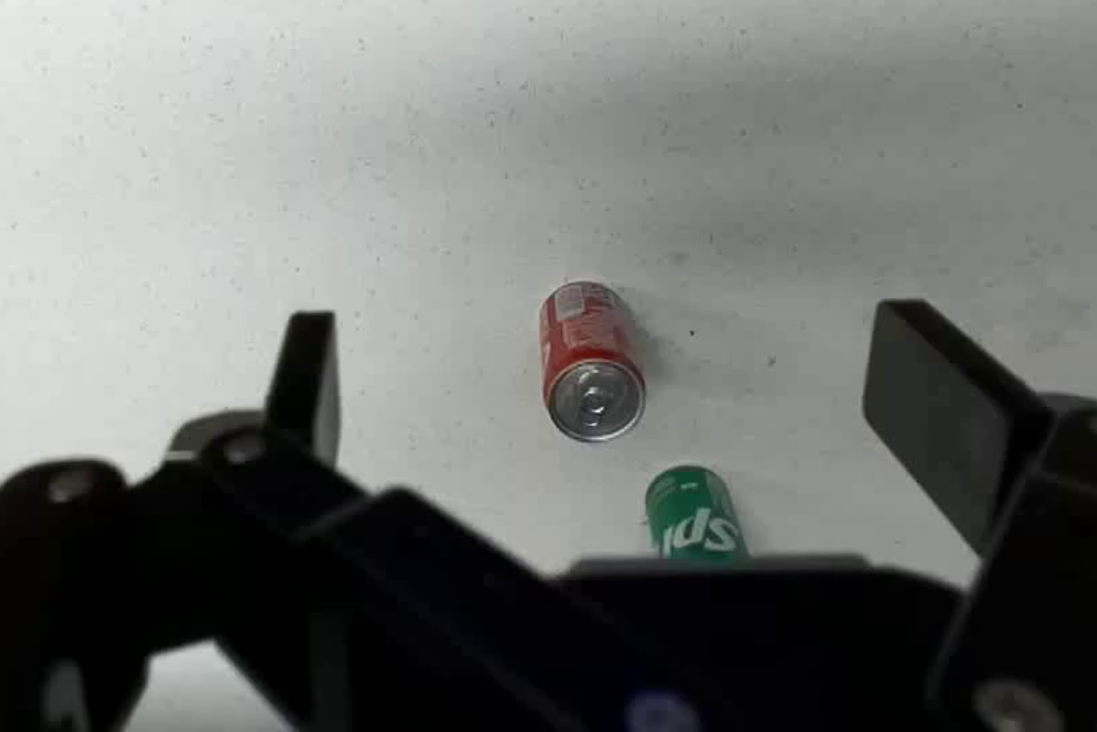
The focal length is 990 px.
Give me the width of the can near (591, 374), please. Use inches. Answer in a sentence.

The true width of the can near (591, 374) is 2.0 inches.

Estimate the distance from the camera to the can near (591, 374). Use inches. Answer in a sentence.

The distance from the camera to the can near (591, 374) is 21.6 inches.

